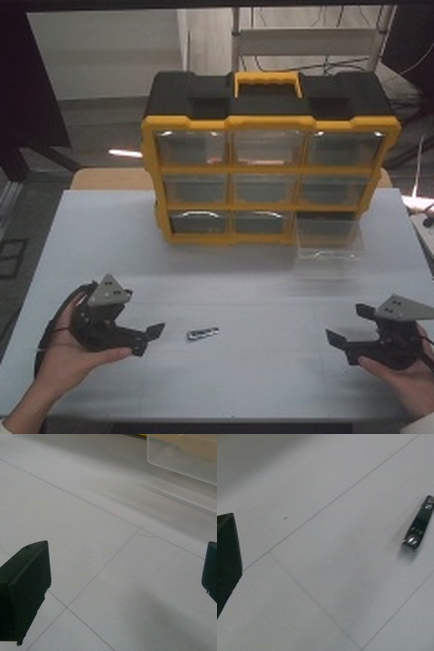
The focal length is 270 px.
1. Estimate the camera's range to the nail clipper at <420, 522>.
19.7 cm.
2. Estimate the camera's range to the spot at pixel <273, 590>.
17.9 cm.
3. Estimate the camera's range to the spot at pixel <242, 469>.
22.8 cm.
